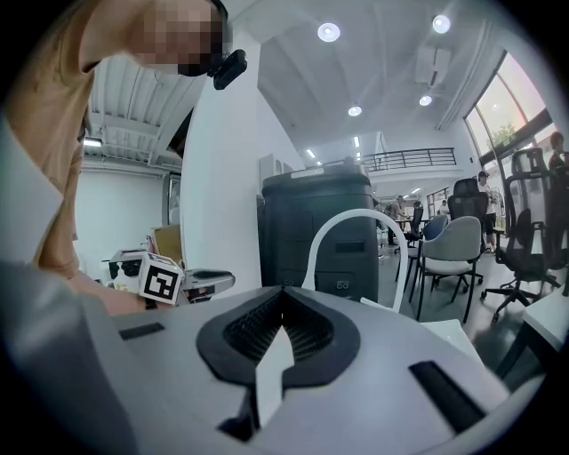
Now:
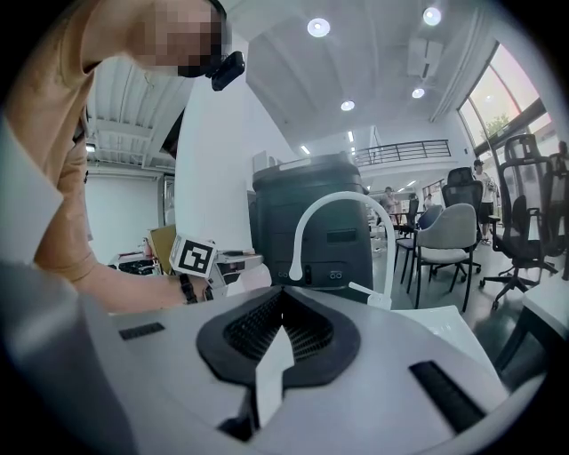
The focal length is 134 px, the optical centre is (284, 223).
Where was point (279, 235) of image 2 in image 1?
[287, 243]
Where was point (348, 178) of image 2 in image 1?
[360, 188]
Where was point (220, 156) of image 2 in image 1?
[230, 161]
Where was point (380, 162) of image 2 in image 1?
[386, 168]
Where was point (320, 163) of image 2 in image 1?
[333, 173]
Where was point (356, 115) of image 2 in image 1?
[363, 120]
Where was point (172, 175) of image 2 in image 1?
[177, 174]
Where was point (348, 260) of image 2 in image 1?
[356, 271]
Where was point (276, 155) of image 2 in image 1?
[283, 160]
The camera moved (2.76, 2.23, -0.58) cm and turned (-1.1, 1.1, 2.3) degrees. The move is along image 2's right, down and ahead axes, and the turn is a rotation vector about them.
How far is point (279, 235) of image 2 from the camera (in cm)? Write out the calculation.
In image 1: (287, 243)
Lens distortion: small
With the camera's turn undone = (287, 243) rotated by (1.1, -1.1, -2.3) degrees = (285, 240)
Parallax in x = 285 - 279 = 6 px, too small to triangulate
Depth by eye ≈ 59.9 cm
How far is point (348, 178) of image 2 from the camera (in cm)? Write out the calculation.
In image 1: (360, 188)
Lens distortion: too large to triangulate
Depth by eye ≈ 51.0 cm
